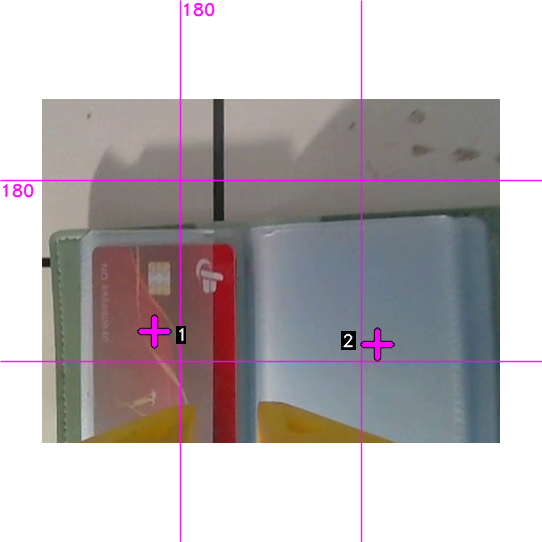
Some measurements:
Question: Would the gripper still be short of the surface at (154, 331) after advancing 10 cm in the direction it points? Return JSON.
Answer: {"result": false}

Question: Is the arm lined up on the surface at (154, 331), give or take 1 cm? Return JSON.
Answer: {"result": false}

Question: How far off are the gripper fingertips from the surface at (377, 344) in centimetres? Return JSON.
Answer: {"result_cm": 6.7}

